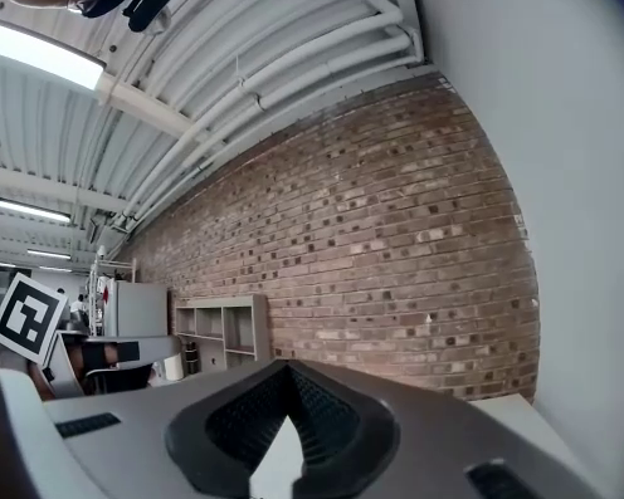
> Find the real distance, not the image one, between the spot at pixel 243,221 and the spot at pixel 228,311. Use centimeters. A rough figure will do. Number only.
62
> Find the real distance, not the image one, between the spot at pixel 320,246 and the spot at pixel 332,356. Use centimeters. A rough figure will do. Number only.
55
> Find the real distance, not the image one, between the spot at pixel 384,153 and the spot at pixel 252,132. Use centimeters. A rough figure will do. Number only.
91
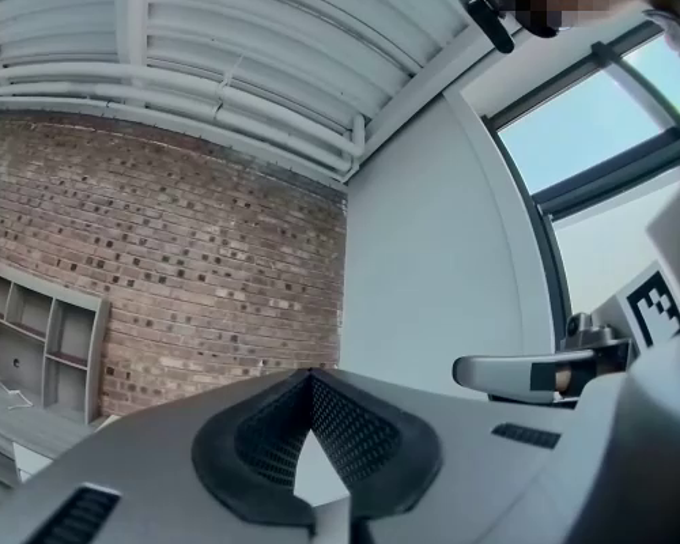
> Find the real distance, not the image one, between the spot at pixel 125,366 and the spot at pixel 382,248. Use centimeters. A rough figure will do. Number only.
154
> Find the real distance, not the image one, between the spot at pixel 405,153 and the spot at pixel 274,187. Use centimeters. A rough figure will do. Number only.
94
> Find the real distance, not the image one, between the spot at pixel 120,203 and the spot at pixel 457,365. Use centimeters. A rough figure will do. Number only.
146
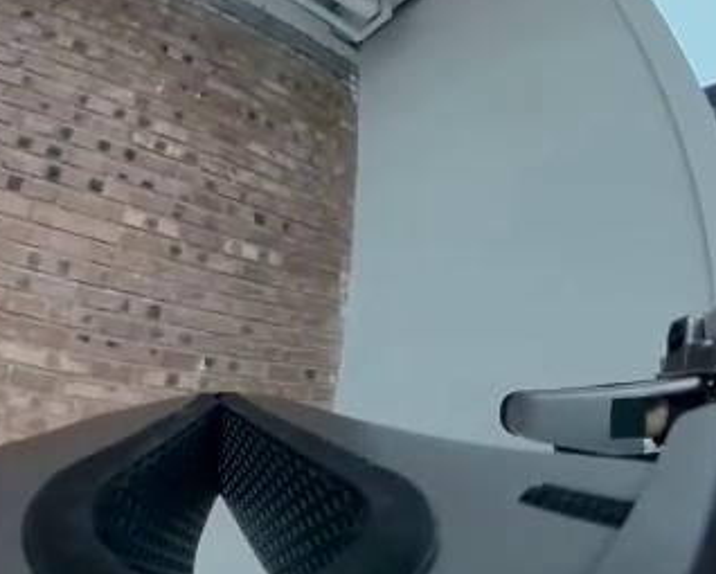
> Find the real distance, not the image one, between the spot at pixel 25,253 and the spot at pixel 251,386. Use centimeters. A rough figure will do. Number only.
72
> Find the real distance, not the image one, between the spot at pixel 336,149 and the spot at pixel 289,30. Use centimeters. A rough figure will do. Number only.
55
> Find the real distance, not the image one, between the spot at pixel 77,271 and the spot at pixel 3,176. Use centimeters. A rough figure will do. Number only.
30
